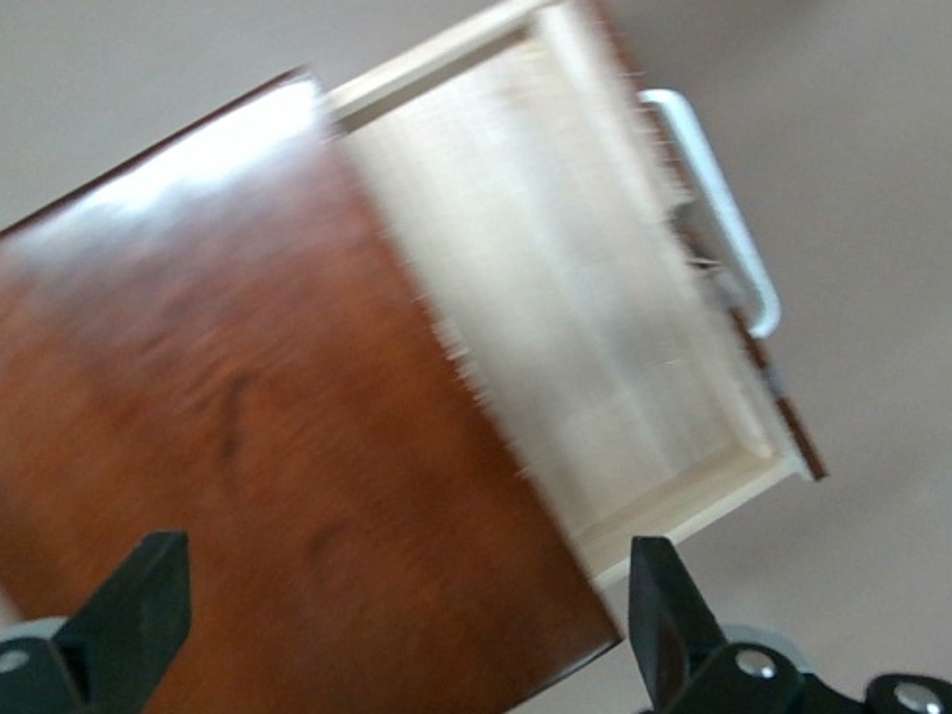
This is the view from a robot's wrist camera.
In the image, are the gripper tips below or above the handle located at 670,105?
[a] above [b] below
b
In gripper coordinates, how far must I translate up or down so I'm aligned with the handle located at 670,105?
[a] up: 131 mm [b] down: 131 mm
a
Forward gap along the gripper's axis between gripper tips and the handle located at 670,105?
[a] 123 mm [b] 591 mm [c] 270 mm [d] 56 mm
c
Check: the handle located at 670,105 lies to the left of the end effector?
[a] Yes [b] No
b
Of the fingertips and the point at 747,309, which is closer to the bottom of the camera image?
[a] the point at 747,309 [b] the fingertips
b
